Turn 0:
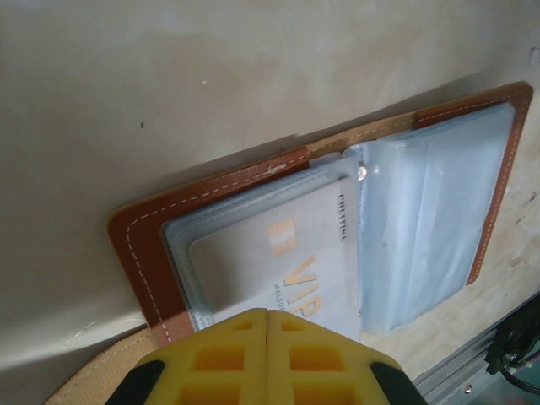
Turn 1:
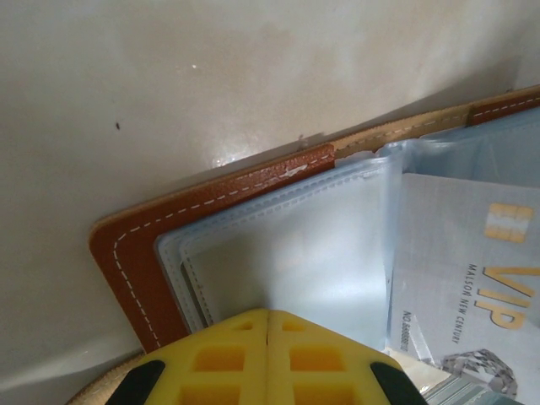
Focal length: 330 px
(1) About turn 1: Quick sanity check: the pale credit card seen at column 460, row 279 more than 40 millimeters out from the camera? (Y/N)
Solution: Y
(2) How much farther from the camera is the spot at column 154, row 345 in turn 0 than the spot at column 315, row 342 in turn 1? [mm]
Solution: 29 millimeters
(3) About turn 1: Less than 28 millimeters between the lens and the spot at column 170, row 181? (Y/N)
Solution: N
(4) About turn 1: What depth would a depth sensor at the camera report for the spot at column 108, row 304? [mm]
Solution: 75 millimeters
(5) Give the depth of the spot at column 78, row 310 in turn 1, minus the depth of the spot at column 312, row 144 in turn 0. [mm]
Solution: -27 millimeters
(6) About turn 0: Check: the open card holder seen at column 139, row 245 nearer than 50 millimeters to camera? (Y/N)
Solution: N
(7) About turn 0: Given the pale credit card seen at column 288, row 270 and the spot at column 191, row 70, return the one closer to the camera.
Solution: the spot at column 191, row 70
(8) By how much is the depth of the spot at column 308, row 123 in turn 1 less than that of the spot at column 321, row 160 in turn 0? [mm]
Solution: 22 millimeters
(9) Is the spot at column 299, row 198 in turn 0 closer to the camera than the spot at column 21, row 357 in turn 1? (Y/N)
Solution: N
